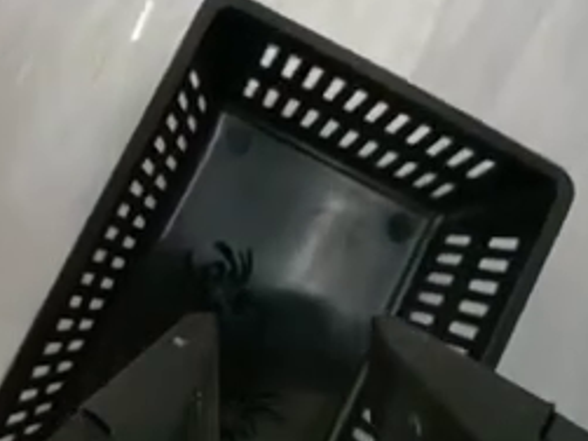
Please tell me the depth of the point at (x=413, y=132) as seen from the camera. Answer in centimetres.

Close to 23.0 cm.

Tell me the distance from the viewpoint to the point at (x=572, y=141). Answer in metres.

About 0.274 m from the camera.

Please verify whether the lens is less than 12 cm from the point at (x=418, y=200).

no

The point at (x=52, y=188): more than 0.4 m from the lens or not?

no

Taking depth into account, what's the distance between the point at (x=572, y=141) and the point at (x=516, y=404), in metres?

Around 0.214 m.

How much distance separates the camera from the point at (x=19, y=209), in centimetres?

23.9 cm or so.

